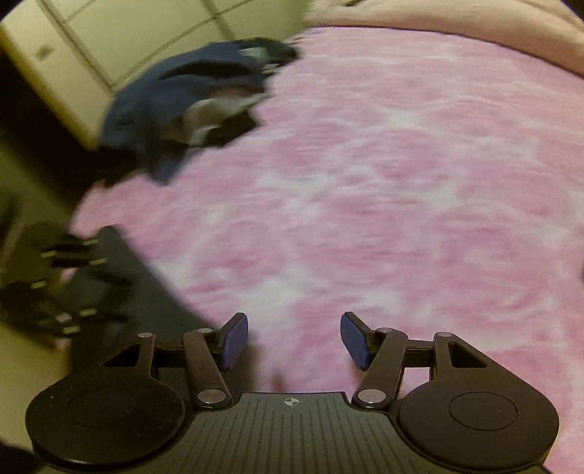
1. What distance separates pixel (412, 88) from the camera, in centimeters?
around 34.1 cm
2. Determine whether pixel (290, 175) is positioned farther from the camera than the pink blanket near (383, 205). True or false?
true
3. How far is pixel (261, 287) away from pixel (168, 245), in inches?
around 6.8 in
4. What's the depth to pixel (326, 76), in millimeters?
around 465 mm
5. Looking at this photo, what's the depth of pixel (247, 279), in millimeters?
around 267 mm
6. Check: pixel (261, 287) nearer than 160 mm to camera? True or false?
false
